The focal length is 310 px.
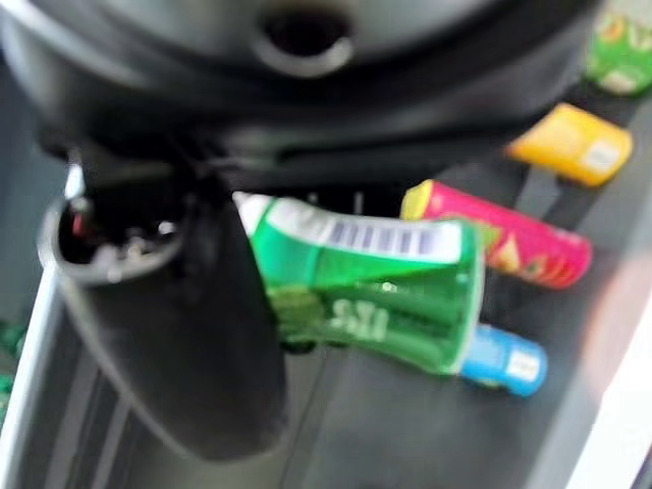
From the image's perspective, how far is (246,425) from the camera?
0.076 metres

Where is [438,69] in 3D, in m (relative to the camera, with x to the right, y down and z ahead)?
(0.017, -0.028, 0.045)

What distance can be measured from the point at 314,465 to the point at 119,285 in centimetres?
54.5

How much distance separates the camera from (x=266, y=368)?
75 mm

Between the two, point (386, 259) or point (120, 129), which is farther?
point (386, 259)

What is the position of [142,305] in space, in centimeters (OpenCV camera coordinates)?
(-3.2, 0.9, 5.4)

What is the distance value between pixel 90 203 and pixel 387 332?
0.074m

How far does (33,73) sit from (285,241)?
2.28 inches

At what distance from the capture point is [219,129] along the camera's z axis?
49mm

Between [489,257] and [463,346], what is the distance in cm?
22.8

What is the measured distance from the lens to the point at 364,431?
1.521 feet

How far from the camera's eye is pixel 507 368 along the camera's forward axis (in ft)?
0.980

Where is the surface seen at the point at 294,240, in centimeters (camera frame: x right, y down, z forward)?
(-0.8, -0.4, 8.7)

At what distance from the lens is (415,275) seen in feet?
0.272

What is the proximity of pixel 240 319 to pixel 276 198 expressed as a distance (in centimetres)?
3.5

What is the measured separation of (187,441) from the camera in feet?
0.246

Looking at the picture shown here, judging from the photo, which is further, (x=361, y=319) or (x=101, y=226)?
(x=361, y=319)

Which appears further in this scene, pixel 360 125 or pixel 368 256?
pixel 368 256

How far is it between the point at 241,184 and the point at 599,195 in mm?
396

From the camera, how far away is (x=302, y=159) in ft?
0.195

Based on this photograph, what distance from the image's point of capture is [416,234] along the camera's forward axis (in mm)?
87
